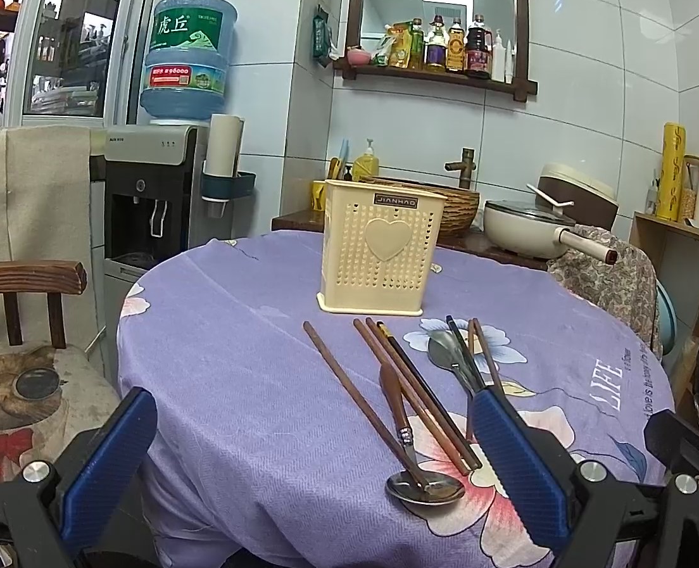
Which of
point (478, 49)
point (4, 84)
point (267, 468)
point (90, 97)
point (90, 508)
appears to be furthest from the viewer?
point (478, 49)

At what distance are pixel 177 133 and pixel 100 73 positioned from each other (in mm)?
463

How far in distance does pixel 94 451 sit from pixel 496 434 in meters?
0.103

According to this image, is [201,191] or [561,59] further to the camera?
[561,59]

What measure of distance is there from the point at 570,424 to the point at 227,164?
0.946 metres

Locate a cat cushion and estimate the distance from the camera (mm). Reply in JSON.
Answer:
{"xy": [2, 393], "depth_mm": 320}

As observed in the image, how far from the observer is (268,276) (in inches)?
22.30

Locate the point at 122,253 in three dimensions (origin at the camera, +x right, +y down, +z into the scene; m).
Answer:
(-0.699, -0.093, 1.058)

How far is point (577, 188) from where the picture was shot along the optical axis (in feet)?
3.522

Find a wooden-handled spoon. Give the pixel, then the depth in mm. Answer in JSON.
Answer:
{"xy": [406, 435], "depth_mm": 262}

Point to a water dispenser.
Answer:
[160,195]

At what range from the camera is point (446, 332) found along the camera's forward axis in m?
0.453

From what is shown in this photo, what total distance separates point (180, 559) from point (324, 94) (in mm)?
1430

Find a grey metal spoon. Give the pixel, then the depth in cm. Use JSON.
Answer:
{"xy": [449, 356], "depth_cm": 38.1}

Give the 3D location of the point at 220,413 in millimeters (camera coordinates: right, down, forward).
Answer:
(-92, 94, 259)

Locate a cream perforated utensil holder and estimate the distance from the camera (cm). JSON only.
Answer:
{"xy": [380, 246], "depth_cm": 45.7}

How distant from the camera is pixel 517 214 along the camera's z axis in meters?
0.956

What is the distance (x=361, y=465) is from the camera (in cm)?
23.3

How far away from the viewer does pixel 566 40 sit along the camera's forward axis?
112.8 centimetres

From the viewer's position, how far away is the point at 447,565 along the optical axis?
0.183 metres

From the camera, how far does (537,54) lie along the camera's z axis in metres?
1.184

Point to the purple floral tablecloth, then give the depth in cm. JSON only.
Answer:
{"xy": [250, 405], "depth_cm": 27.6}
